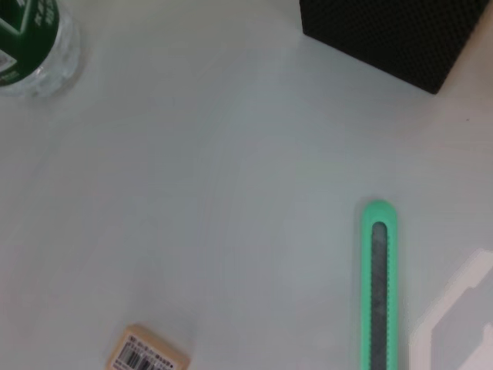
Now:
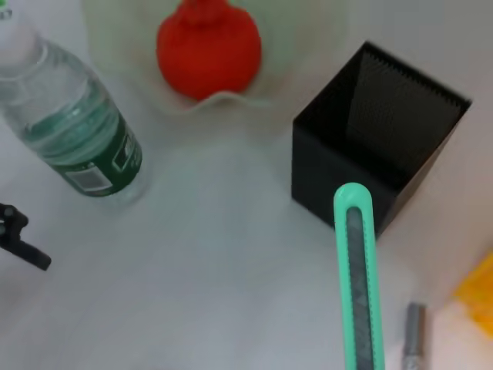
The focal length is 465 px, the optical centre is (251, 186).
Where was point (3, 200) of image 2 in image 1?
out of view
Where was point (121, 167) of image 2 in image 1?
[18, 28]
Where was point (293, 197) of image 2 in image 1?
[305, 33]
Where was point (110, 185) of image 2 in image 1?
[13, 62]
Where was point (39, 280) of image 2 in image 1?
out of view
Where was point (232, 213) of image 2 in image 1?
[216, 75]
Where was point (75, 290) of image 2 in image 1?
[16, 227]
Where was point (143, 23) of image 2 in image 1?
out of view
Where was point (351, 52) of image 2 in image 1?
out of view
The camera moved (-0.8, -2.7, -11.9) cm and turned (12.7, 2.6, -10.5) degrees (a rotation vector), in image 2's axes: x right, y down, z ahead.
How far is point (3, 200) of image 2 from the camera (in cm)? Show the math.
In image 1: out of view, so can't triangulate
Depth by eye ≈ 38.4 cm
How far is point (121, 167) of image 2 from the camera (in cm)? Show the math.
In image 1: (18, 28)
Lens distortion: small
Without the rotation = (18, 28) rotated by (-12.7, -2.6, 10.5) degrees = (28, 94)
Parallax in x = 28 − 121 = -93 px
Pixels from centre = 28 − 251 = -223 px
Depth = (focal length × move right − pixels from centre × move ahead) / parallax = (465 × (-0.8) − (-223) × (-11.9)) / (-93) = (-372 − 2653.7) / (-93) = -3025.7 / (-93) = 32.5 cm
